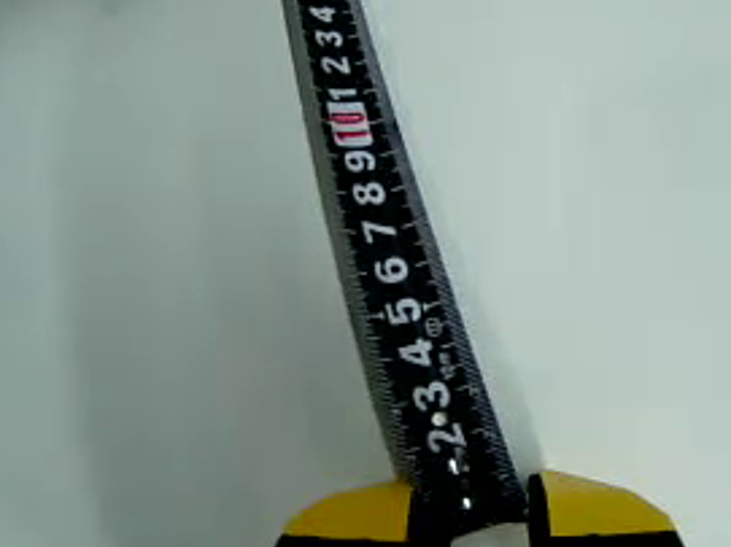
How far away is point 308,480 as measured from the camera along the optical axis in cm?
13.7

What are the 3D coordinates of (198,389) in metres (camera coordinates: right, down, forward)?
(-0.045, 0.031, 0.147)

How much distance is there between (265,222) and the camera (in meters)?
0.15

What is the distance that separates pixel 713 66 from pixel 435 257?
104 mm

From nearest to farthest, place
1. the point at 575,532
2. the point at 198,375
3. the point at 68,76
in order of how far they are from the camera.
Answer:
the point at 575,532, the point at 198,375, the point at 68,76

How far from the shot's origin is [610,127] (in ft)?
0.46

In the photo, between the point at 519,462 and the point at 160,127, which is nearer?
the point at 519,462

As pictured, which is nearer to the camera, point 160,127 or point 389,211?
point 389,211

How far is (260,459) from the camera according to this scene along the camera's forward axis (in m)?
0.14

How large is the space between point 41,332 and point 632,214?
178 millimetres

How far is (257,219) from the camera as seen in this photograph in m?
0.15

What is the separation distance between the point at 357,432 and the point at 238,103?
0.10m

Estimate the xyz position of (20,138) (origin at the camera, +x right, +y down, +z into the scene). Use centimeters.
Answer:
(-13.1, -4.4, 18.0)

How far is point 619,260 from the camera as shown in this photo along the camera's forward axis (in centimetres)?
13.2

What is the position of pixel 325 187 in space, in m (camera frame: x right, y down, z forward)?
(-0.011, -0.022, 0.144)

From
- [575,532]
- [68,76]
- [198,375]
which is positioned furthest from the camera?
[68,76]

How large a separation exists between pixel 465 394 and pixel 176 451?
82mm

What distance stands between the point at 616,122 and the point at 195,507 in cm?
15.5

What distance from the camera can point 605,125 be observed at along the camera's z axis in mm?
140

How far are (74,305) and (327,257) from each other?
0.273ft

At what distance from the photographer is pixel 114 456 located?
148 mm

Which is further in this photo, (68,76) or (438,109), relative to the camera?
(68,76)

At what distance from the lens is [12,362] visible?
16.1 cm
